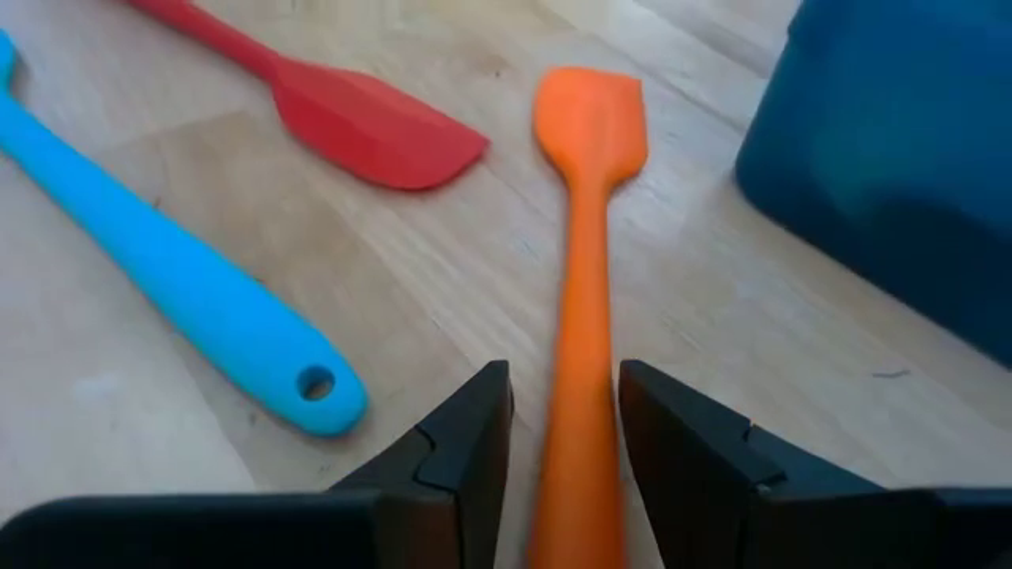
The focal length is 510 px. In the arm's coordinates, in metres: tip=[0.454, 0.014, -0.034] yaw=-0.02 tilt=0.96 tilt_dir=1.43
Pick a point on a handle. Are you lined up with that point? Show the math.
Handle: at (577, 459)
Going straight down, the gripper lands at: (556, 381)
Offset right in the image ~ 0.003 m
Offset up in the image ~ -0.017 m
Image right, in the arm's axes = (cos(yaw), sin(yaw)) = (cos(-0.02), sin(-0.02)) = (1.000, -0.020)
Image up, in the arm's axes = (-sin(yaw), cos(yaw)) = (0.020, 1.000)
Move = offset right * image right + offset up * image up = 0.003 * (1.000, -0.020) + (-0.017) * (0.020, 1.000) = (0.003, -0.017) m
Goal = tip + move = (0.454, 0.014) + (0.003, -0.017) = (0.457, -0.003) m
Distance to move = sqrt(0.003**2 + (-0.017)**2) = 0.017 m
Lined up (within 0.02 m)? 0.017 < 0.02, so yes
